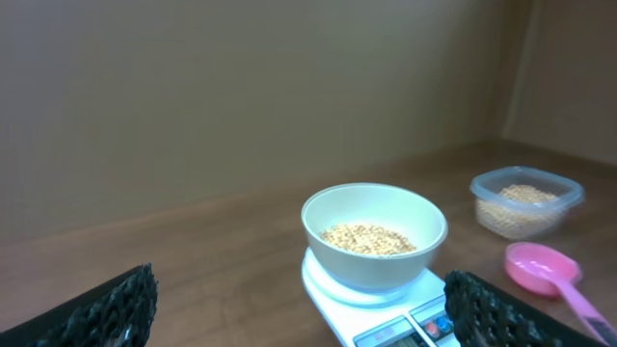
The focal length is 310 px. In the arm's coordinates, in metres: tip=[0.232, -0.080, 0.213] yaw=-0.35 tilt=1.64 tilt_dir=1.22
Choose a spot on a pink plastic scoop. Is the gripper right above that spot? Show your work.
Pink plastic scoop: at (541, 269)
Spot straight below the gripper: below the image
Offset right in the image ≈ 0.290 m
Offset up in the image ≈ 0.251 m
Image right, in the arm's axes = (cos(yaw), sin(yaw)) = (cos(-0.35), sin(-0.35)) = (0.939, -0.343)
Image up, in the arm's axes = (-sin(yaw), cos(yaw)) = (0.343, 0.939)
Move = offset right * image right + offset up * image up = 0.290 * (0.939, -0.343) + 0.251 * (0.343, 0.939) = (0.358, 0.136) m
Goal = tip + move = (0.232, -0.080) + (0.358, 0.136) = (0.590, 0.056) m
Length of the move = sqrt(0.358^2 + 0.136^2) = 0.383 m
Lined up (within 0.02 m)? 0.383 >= 0.02, so no
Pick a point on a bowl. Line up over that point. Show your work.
Bowl: at (382, 205)
Spot straight below the gripper: below the image
Offset right in the image ≈ 0.097 m
Offset up in the image ≈ 0.322 m
Image right, in the arm's axes = (cos(yaw), sin(yaw)) = (cos(-0.35), sin(-0.35)) = (0.939, -0.343)
Image up, in the arm's axes = (-sin(yaw), cos(yaw)) = (0.343, 0.939)
Move = offset right * image right + offset up * image up = 0.097 * (0.939, -0.343) + 0.322 * (0.343, 0.939) = (0.202, 0.269) m
Goal = tip + move = (0.232, -0.080) + (0.202, 0.269) = (0.434, 0.189) m
Length of the move = sqrt(0.202^2 + 0.269^2) = 0.336 m
Lined up to begin with (within 0.02 m)? 0.336 >= 0.02, so no
